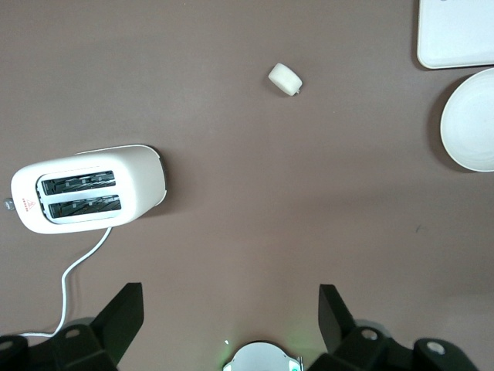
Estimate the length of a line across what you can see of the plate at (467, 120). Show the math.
True size: about 17.3 cm
Edge pixels: (467, 79), (467, 168)
Apparent size = 168 - 79 = 89 px
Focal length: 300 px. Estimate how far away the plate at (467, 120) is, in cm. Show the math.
Depth = focal length * true size / apparent size = 300 * 17.3 / 89 = 58.3 cm
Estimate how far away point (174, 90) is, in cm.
61.4
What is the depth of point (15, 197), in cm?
50.1
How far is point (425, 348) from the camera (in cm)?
9.5
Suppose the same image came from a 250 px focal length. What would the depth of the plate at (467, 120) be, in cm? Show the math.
Depth = focal length * true size / apparent size = 250 * 17.3 / 89 = 48.6 cm
